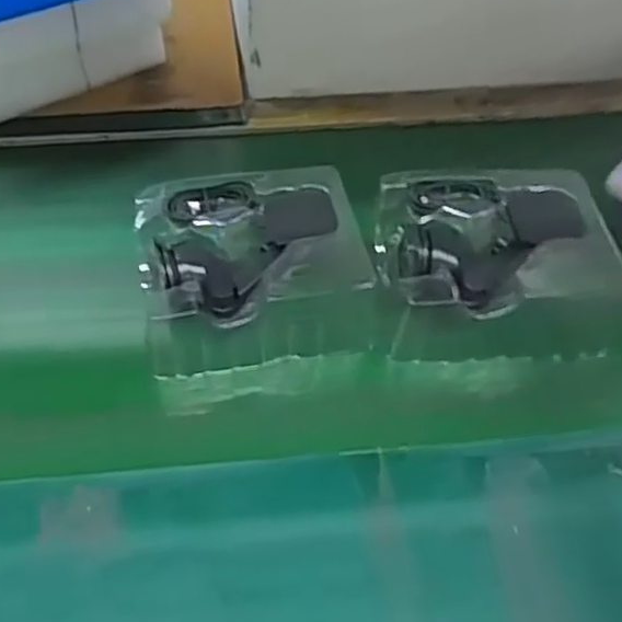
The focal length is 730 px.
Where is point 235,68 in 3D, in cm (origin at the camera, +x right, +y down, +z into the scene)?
(-9.2, -29.5, 86.5)

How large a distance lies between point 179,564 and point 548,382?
362 mm

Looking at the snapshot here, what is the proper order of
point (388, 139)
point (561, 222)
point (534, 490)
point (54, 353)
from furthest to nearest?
point (388, 139), point (54, 353), point (561, 222), point (534, 490)

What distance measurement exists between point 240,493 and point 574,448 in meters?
0.273

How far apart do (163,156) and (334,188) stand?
1.017 ft

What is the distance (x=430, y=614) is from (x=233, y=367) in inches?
9.71

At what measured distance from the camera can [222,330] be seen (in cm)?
61.8

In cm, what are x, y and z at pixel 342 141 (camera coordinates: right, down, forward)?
(3.6, -21.1, 89.8)

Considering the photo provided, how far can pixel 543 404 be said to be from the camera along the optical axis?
0.684 m

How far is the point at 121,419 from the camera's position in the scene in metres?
0.840

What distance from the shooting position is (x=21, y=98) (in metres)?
0.779

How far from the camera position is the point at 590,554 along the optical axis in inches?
22.55

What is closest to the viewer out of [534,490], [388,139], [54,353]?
[534,490]

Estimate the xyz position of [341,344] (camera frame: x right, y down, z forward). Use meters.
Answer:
(0.025, 0.028, 0.656)

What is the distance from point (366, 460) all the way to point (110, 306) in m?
0.372

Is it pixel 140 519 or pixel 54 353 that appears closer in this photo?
pixel 140 519

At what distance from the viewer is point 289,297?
0.603 meters

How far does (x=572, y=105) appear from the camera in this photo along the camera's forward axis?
0.908 meters

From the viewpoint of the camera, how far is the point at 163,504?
22.74 inches

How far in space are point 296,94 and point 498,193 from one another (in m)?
0.300

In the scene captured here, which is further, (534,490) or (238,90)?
(238,90)

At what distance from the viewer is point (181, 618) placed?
1.866 feet

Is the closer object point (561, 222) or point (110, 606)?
point (110, 606)
